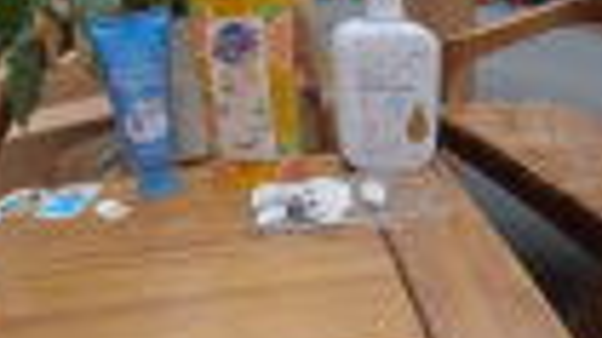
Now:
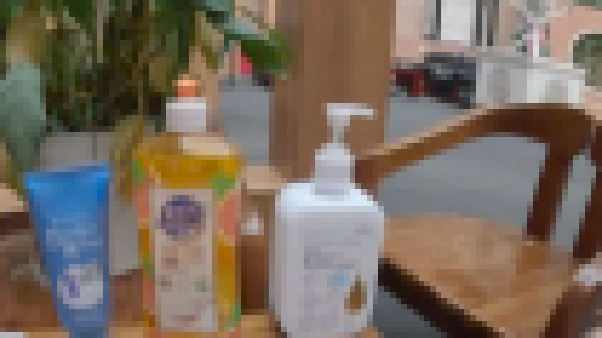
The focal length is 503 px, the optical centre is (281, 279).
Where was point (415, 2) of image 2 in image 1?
out of view
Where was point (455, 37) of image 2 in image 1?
out of view
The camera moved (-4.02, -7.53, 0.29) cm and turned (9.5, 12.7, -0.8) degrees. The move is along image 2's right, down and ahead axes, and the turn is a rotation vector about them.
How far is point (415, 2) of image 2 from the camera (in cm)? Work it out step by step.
In image 1: out of view, so can't triangulate
Depth ≈ 615.4 cm
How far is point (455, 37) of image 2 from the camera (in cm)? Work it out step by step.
In image 1: out of view, so can't triangulate
Depth ≈ 670.2 cm
